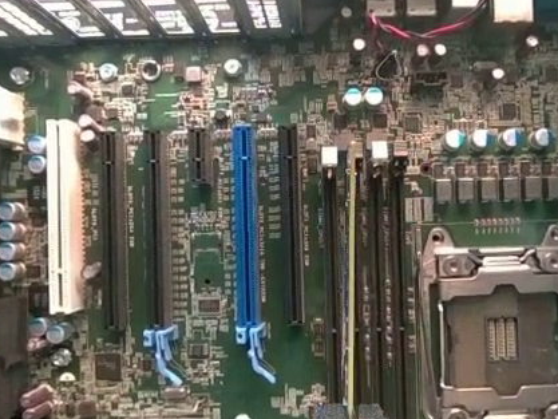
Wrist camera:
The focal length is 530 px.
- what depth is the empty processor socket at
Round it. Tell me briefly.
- Around 9 inches.
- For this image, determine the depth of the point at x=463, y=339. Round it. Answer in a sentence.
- The point at x=463, y=339 sits about 9 inches away.
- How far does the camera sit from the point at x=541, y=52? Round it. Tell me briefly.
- Close to 9 inches.
